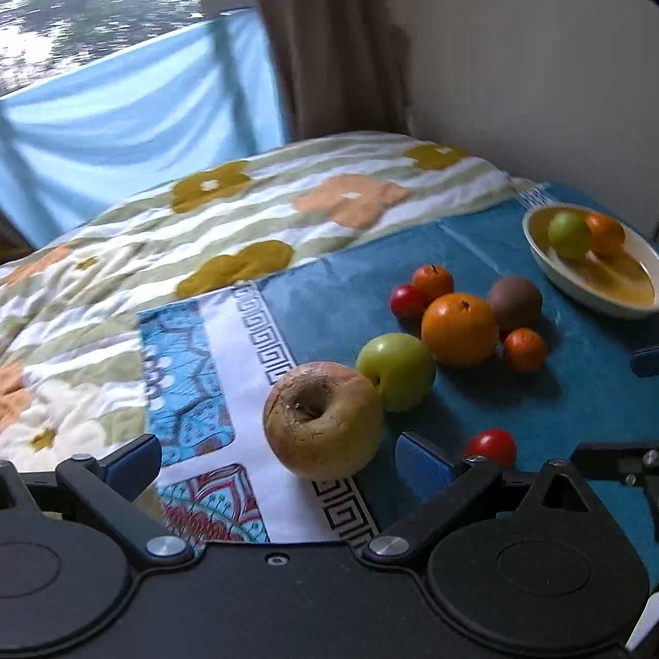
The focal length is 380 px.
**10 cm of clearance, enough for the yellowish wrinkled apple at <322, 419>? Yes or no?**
yes

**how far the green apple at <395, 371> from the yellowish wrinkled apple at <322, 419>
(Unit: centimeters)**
6.4 cm

